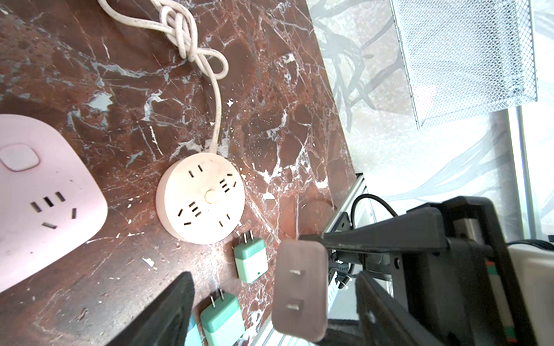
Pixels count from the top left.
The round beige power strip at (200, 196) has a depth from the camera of two hundred twenty-four millimetres.
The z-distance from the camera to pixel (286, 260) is one hundred two millimetres.
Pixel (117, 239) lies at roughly one hundred eighty-eight millimetres from the camera.
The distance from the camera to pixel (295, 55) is four hundred seventy-three millimetres.
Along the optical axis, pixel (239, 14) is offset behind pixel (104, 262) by one hundred seventy millimetres.
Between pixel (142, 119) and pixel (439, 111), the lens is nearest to pixel (142, 119).
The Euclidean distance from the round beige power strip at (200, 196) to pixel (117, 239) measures eighty-three millimetres.
